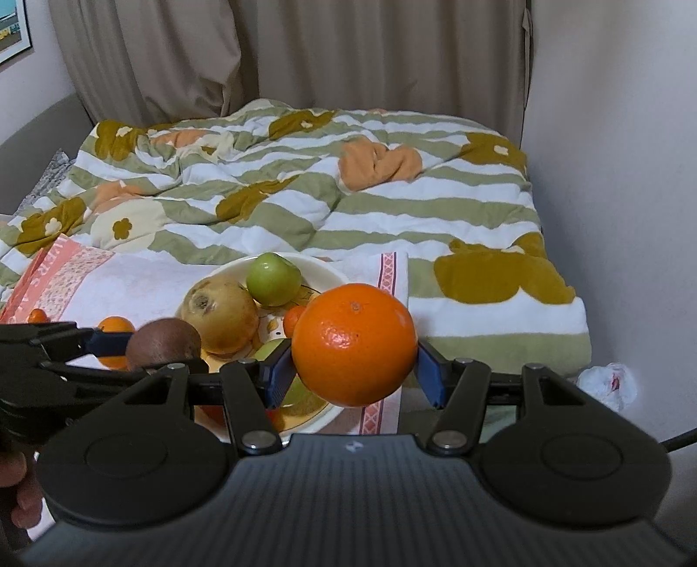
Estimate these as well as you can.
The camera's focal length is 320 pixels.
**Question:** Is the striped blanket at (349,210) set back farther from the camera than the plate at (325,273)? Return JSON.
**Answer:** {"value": true}

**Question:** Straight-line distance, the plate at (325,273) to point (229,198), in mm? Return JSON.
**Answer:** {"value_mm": 567}

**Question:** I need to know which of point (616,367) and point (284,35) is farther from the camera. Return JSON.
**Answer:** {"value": "point (284,35)"}

